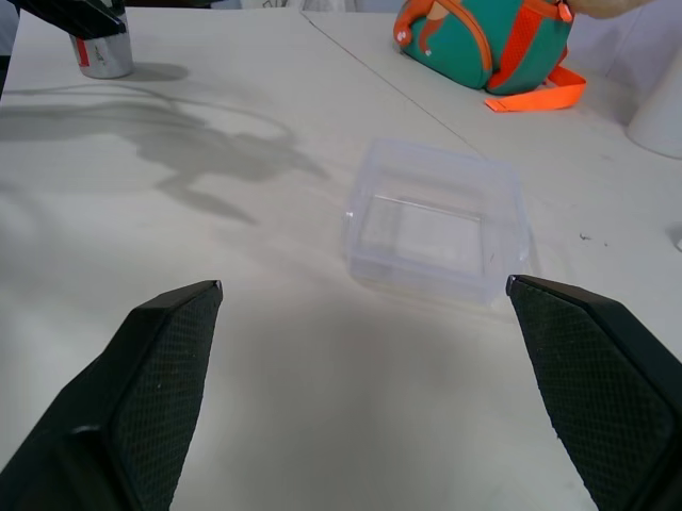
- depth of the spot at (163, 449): 68 millimeters
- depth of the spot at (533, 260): 301 millimeters
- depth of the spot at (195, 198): 306 millimeters
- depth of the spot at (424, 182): 360 millimeters
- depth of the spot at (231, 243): 276 millimeters
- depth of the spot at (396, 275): 265 millimeters
